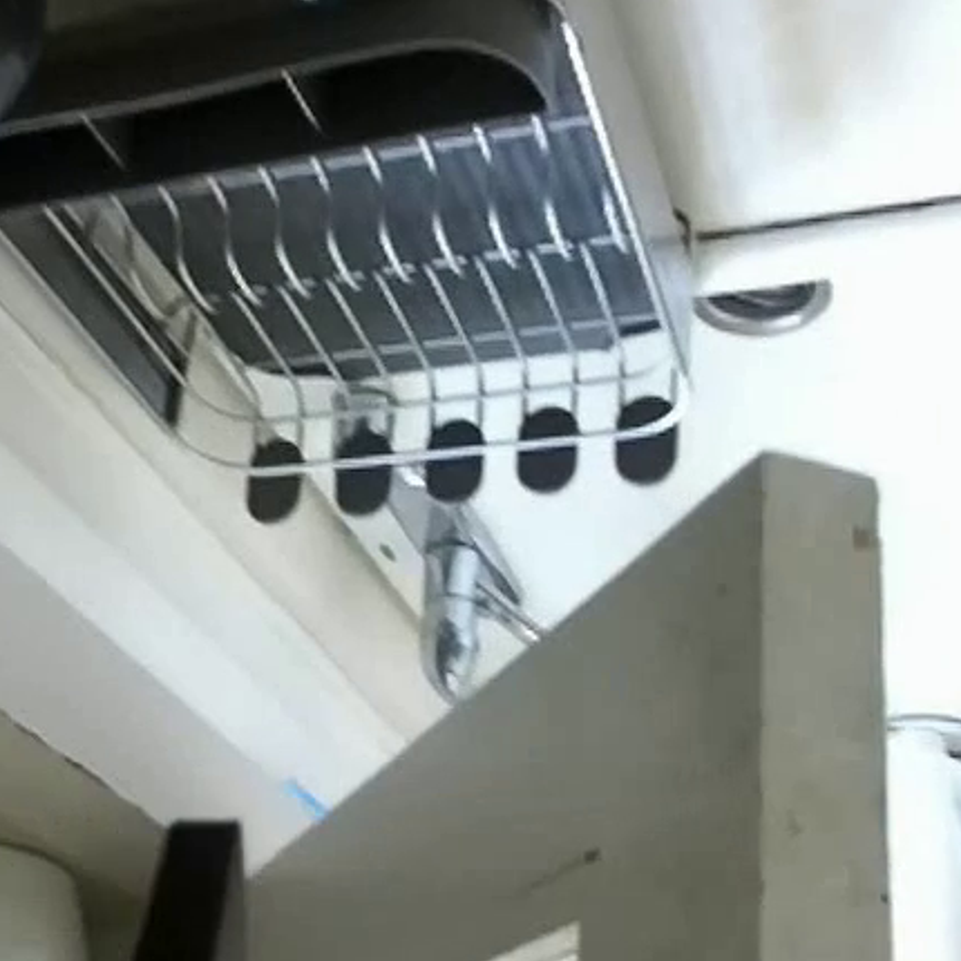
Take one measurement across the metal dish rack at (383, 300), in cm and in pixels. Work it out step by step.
Physical size ≈ 29.1 cm
Edges: (153, 377), (655, 286)
Apparent size = √((655 − 153)² + (377 − 286)²) = 510 px
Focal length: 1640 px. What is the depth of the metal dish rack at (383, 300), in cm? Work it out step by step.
Distance from the camera = focal length × physical size ÷ apparent size = 1640 × 29.1 ÷ 510 = 93.6 cm
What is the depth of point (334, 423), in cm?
98.7
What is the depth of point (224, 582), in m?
1.055
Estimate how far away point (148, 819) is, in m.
0.467
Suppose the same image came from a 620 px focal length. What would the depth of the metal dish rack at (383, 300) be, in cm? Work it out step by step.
Distance from the camera = focal length × physical size ÷ apparent size = 620 × 29.1 ÷ 510 = 35.4 cm
